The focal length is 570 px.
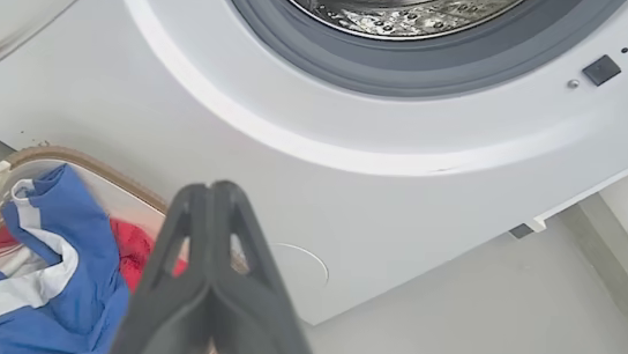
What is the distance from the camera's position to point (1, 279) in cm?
45.2

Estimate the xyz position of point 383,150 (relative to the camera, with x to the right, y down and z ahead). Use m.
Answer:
(0.066, -0.025, 0.570)

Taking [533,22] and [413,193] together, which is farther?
[413,193]

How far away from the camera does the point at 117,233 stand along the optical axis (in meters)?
0.54

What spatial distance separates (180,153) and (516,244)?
110.2cm

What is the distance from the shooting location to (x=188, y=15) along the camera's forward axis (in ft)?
1.58

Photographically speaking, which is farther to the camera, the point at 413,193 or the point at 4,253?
the point at 413,193

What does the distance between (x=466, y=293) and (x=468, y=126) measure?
69.5 centimetres

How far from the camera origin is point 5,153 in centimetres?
59.9

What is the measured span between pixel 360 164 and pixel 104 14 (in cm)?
27.9

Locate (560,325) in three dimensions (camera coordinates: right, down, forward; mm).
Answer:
(555, 338, 1377)

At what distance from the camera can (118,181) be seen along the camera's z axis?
0.51m

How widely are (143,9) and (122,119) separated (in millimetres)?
121

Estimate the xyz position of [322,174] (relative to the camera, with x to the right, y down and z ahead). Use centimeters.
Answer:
(0.7, -0.3, 57.7)

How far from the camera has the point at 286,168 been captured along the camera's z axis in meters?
0.57

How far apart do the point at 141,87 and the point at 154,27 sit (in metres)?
0.06

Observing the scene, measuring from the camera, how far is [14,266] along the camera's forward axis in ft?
1.58

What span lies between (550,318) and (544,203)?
889 millimetres

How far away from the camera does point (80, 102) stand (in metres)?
0.53

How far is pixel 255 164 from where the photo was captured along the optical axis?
573 millimetres
